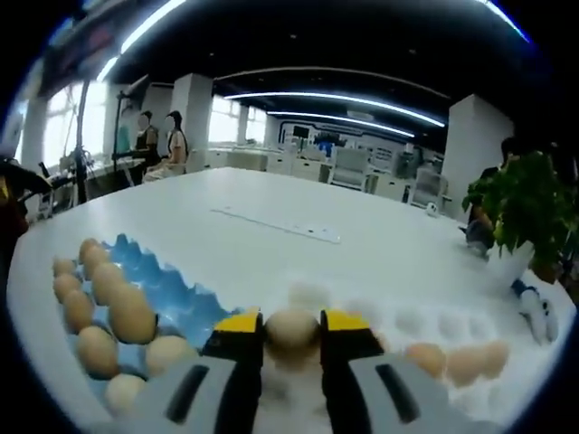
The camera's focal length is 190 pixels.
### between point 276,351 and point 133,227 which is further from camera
Point 133,227 is the farther one.

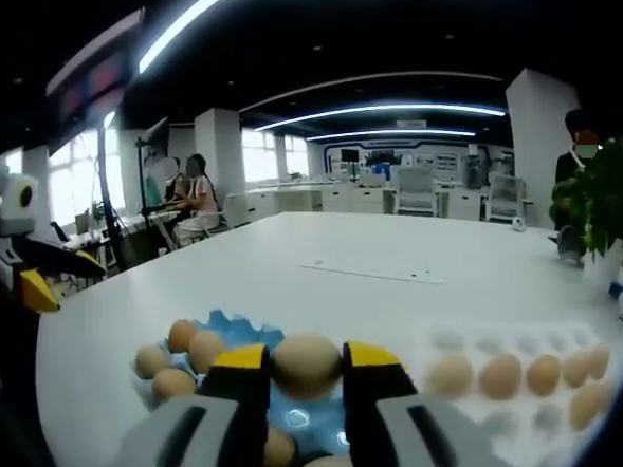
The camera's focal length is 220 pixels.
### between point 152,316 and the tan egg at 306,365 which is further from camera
Point 152,316 is the farther one.

